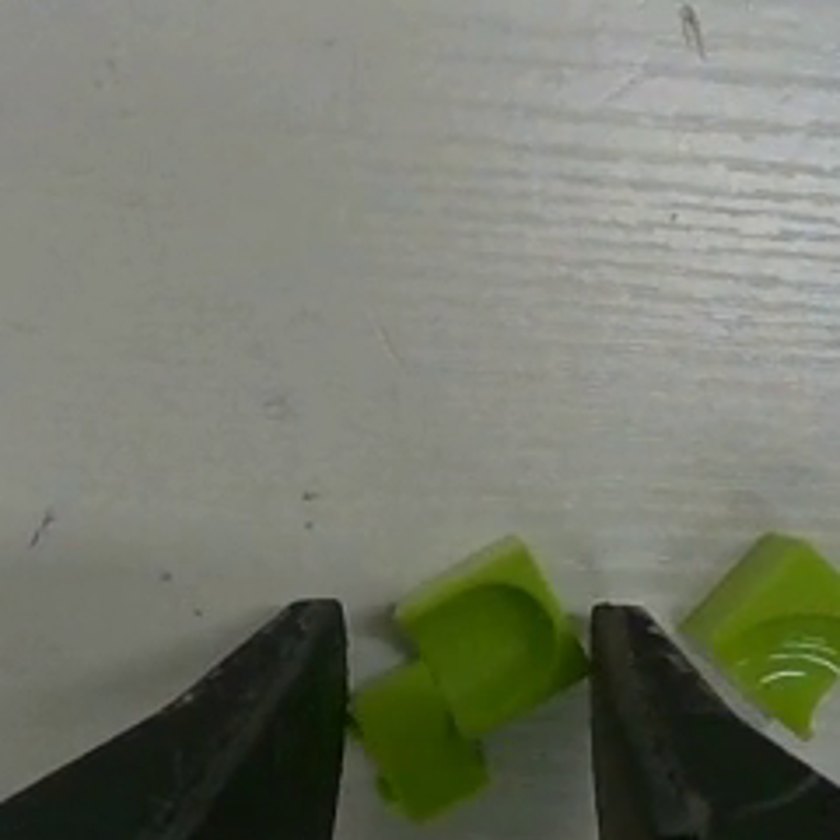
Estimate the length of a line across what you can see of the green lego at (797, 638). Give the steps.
Actual size ≈ 1.7 cm
Edges: (730, 571), (839, 680)
Size in the image = √((839 − 730)² + (680 − 571)²) = 154 px
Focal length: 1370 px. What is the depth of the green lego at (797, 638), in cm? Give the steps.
Depth = focal length × actual size ÷ size in the image = 1370 × 1.7 ÷ 154 = 15.1 cm
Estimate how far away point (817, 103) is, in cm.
15.8
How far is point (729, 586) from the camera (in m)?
0.15
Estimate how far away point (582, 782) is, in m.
0.16
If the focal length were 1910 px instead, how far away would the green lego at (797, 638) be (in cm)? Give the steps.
Depth = focal length × actual size ÷ size in the image = 1910 × 1.7 ÷ 154 = 21.1 cm
